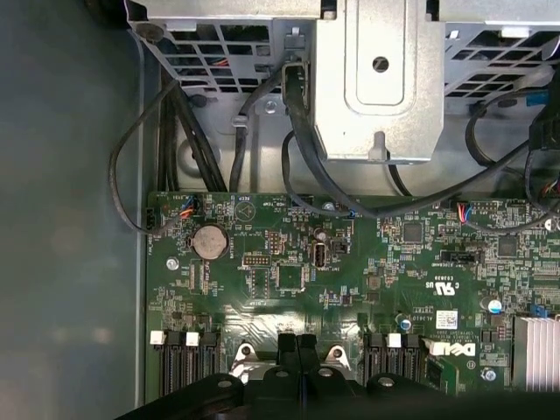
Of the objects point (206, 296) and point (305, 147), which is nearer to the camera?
point (305, 147)

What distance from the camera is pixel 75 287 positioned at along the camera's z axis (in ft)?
0.463

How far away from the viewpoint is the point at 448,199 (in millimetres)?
209

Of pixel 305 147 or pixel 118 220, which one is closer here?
pixel 305 147

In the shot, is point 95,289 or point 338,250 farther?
point 338,250

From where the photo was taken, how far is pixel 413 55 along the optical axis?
0.421 ft

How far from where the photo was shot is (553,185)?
0.206 metres

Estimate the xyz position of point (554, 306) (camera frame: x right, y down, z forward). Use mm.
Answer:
(168, 57, 209)

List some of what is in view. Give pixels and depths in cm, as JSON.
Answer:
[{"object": "motherboard", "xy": [289, 280], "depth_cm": 21.2}]

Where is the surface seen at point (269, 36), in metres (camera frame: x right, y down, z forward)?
(-0.003, -0.075, 0.145)

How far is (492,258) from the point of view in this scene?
21.0 cm

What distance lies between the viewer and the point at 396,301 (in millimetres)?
211

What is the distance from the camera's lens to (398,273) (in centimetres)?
21.1

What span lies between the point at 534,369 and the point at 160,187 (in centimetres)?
25.2

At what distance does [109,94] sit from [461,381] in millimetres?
256

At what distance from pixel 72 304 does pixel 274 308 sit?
11.1cm

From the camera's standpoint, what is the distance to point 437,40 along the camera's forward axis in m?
0.128

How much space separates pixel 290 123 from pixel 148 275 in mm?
130
